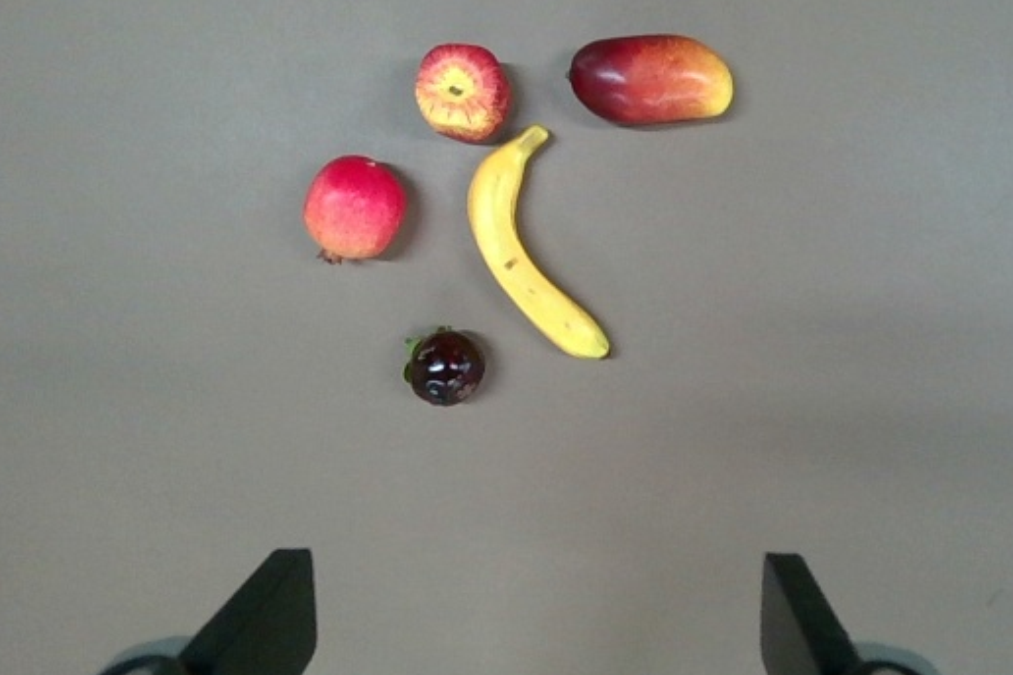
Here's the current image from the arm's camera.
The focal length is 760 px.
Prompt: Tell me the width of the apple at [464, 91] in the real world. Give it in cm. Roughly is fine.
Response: 7 centimetres

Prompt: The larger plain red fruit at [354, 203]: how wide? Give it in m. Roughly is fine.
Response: 0.07 metres

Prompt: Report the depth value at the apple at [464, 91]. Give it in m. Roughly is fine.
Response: 0.56 metres

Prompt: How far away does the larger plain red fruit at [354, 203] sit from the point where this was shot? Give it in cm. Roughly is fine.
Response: 56 centimetres

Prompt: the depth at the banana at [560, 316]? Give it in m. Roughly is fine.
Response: 0.60 metres

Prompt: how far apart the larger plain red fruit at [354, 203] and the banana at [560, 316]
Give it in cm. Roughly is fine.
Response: 18 centimetres

